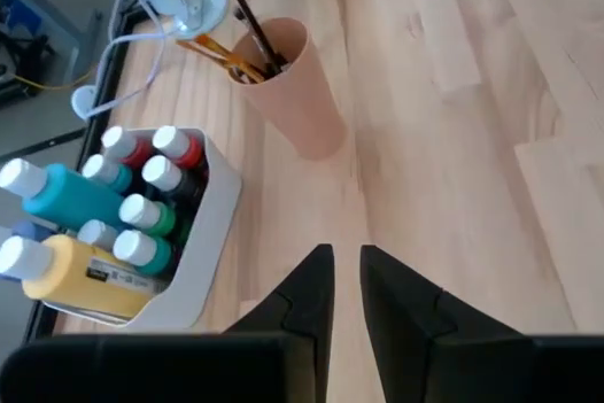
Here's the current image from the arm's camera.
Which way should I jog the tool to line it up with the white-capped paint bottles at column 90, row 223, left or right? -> Left.
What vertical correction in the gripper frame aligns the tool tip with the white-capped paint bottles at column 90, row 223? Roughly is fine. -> Down by 8 centimeters.
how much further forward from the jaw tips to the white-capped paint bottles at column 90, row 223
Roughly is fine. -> ~21 centimeters.
